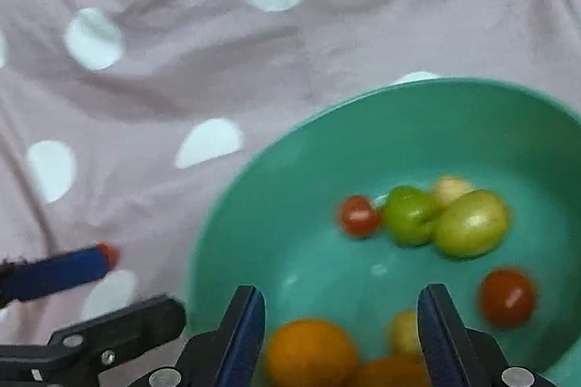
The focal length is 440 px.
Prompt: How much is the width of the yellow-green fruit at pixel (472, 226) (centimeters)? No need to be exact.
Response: 4 cm

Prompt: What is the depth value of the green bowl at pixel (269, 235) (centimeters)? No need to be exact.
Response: 26 cm

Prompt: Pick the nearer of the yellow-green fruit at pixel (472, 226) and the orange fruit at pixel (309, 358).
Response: the orange fruit

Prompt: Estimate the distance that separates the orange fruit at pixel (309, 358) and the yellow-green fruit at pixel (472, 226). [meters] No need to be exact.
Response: 0.11 m

